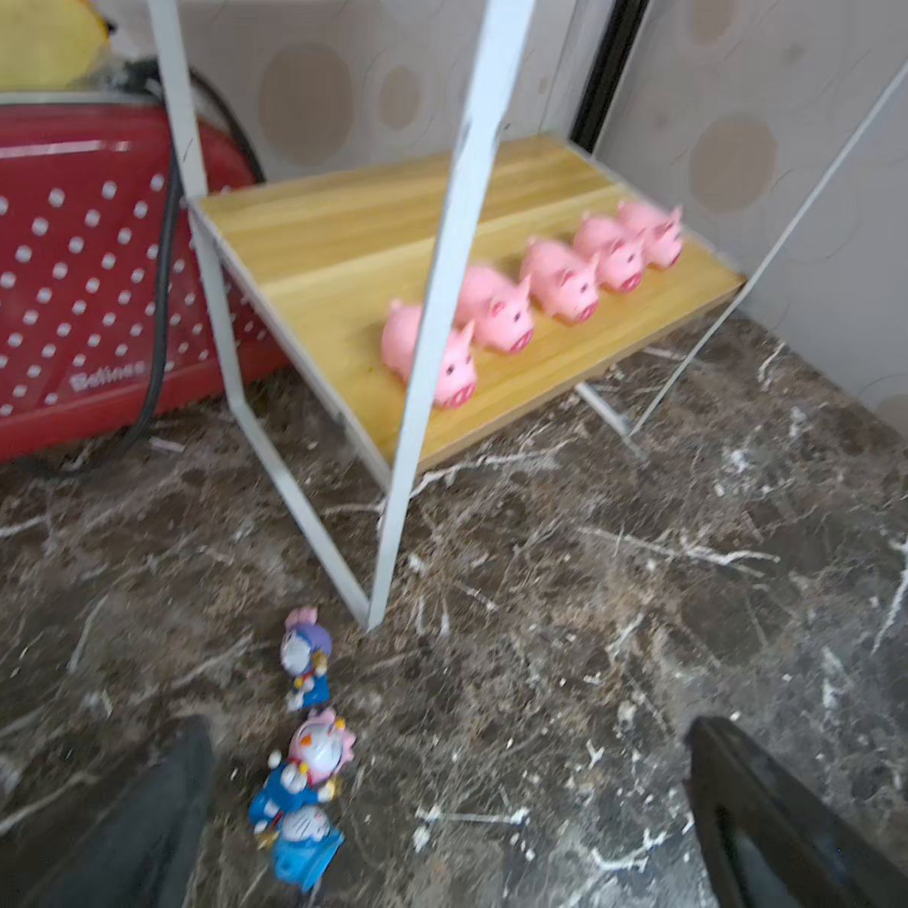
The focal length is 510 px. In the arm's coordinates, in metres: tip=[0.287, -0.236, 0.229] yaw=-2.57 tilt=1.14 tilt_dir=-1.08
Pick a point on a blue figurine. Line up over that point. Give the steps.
Blue figurine: at (308, 843)
Where the gripper would land: (369, 828)
Error right in the image ≈ -0.030 m
Error up in the image ≈ -0.007 m
Image right, in the arm's axes = (cos(yaw), sin(yaw)) = (cos(-2.57), sin(-2.57)) = (-0.841, -0.541)
Image up, in the arm's axes = (-sin(yaw), cos(yaw)) = (0.541, -0.841)
Move = error right * image right + error up * image up = -0.030 * (-0.841, -0.541) + (-0.007) * (0.541, -0.841) = (0.021, 0.022) m
New position = tip + move = (0.287, -0.236) + (0.021, 0.022) = (0.308, -0.214) m
Distance to move = sqrt(0.021^2 + 0.022^2) = 0.030 m
Already lined up (within 0.02 m)? 0.030 >= 0.02, so no
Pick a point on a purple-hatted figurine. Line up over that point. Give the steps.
Purple-hatted figurine: at (308, 638)
Where the gripper would land: (369, 828)
Error right in the image ≈ -0.044 m
Error up in the image ≈ 0.082 m
Image right, in the arm's axes = (cos(yaw), sin(yaw)) = (cos(-2.57), sin(-2.57)) = (-0.841, -0.541)
Image up, in the arm's axes = (-sin(yaw), cos(yaw)) = (0.541, -0.841)
Move = error right * image right + error up * image up = -0.044 * (-0.841, -0.541) + 0.082 * (0.541, -0.841) = (0.081, -0.045) m
New position = tip + move = (0.287, -0.236) + (0.081, -0.045) = (0.368, -0.281) m
Distance to move = sqrt(0.081^2 + (-0.045)^2) = 0.093 m
Already lined up (within 0.02 m)? 0.093 >= 0.02, so no
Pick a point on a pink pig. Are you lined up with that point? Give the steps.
Pink pig: at (565, 278)
Where the gripper would land: (369, 828)
Error right in the image ≈ 0.068 m
Error up in the image ≈ 0.207 m
Image right, in the arm's axes = (cos(yaw), sin(yaw)) = (cos(-2.57), sin(-2.57)) = (-0.841, -0.541)
Image up, in the arm's axes = (-sin(yaw), cos(yaw)) = (0.541, -0.841)
Move = error right * image right + error up * image up = 0.068 * (-0.841, -0.541) + 0.207 * (0.541, -0.841) = (0.055, -0.211) m
New position = tip + move = (0.287, -0.236) + (0.055, -0.211) = (0.342, -0.447) m
Distance to move = sqrt(0.055^2 + (-0.211)^2) = 0.218 m
Lined up (within 0.02 m)? 0.218 >= 0.02, so no
